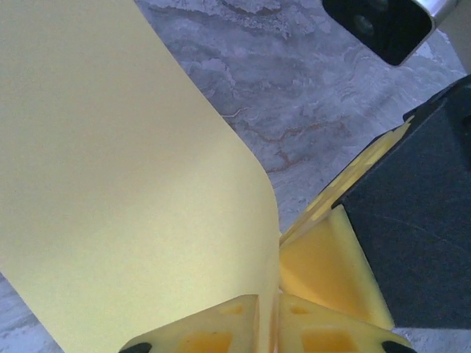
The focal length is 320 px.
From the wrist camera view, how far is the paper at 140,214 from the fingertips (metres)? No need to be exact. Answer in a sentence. The fingertips are 0.07 m from the paper at 140,214.
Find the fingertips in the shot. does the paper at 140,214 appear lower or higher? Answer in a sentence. The paper at 140,214 is higher in the shot.
